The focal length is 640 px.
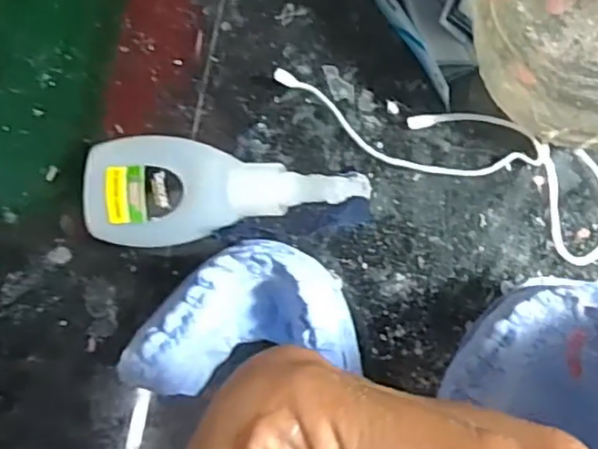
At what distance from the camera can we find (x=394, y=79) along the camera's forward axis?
0.727ft

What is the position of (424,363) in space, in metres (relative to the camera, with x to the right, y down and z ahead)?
(0.041, 0.045, 0.201)

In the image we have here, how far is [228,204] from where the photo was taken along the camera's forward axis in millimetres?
210

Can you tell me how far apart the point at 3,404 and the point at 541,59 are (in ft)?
0.68

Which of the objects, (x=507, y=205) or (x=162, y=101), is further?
(x=162, y=101)

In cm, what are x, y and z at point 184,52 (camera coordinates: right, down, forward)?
(-3.9, -6.2, 24.4)

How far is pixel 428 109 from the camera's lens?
21.8cm

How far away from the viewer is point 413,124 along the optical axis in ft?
0.70

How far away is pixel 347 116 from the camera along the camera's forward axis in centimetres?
22.3

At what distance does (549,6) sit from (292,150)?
9.8 centimetres

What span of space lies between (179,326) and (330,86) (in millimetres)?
95

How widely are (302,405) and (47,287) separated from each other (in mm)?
163

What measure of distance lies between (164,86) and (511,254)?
136mm

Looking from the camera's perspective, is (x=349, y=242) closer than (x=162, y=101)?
Yes

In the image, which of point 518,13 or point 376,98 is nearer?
point 518,13

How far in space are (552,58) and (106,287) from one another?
6.41 inches

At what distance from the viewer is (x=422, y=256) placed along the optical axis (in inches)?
8.18

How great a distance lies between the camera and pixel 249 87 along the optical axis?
0.772 ft

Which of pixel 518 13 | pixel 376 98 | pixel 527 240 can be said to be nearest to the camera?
pixel 518 13

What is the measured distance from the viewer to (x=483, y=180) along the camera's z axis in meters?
0.21

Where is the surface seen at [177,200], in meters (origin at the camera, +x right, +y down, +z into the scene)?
(-0.037, -0.007, 0.214)

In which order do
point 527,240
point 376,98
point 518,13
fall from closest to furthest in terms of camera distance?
point 518,13 < point 527,240 < point 376,98

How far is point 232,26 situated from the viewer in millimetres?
242
